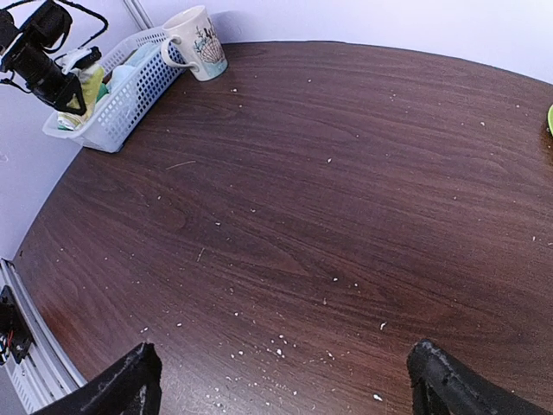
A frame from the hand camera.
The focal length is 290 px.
distance the spot at (352, 197) and the spot at (487, 277)
Give it in inches. Answer: About 6.8 in.
Determine the distance from the spot at (182, 233) to the spot at (293, 231). Give it in inches. Answer: Looks like 5.8 in.
From where this photo was taken, how far away is the spot at (352, 197)? Give it in inches. Answer: 12.8 in.
